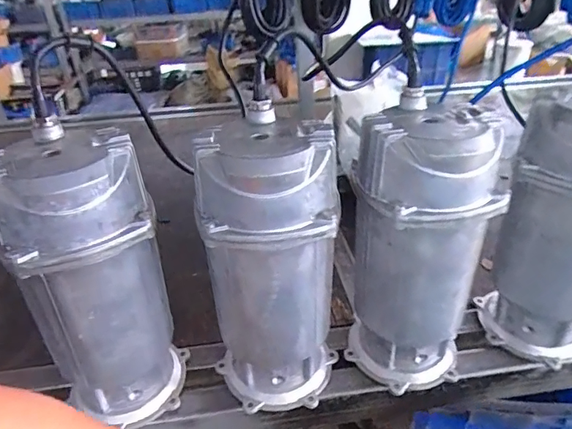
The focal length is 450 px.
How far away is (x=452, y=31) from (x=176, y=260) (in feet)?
2.019

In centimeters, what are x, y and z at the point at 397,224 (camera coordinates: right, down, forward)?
(9.6, 0.8, 38.4)

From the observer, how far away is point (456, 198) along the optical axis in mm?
381

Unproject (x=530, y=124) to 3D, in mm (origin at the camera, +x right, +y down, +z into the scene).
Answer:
(247, -91, 453)

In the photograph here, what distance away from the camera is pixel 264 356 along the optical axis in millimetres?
453

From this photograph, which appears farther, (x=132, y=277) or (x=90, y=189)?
(x=132, y=277)

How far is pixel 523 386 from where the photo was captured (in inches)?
21.80

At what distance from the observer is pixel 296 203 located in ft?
1.182

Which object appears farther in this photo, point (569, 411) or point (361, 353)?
point (569, 411)

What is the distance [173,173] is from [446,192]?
68.5 centimetres

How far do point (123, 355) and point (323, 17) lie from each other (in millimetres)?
517

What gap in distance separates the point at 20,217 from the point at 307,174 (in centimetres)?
22.2

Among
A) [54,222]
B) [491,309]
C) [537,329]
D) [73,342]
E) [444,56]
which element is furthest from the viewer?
[444,56]

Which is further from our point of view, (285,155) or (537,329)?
(537,329)

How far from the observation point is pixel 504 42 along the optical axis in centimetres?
72.1

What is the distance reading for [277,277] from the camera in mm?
390

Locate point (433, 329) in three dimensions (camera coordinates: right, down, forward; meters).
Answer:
(0.152, 0.118, 0.459)

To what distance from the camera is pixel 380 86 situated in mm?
749

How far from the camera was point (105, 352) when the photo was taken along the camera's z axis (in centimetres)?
41.8

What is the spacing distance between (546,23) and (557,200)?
407mm

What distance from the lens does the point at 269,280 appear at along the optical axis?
0.392 meters

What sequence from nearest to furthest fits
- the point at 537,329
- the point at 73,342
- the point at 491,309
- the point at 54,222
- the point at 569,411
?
the point at 54,222 → the point at 73,342 → the point at 537,329 → the point at 491,309 → the point at 569,411

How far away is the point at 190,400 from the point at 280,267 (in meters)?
0.233
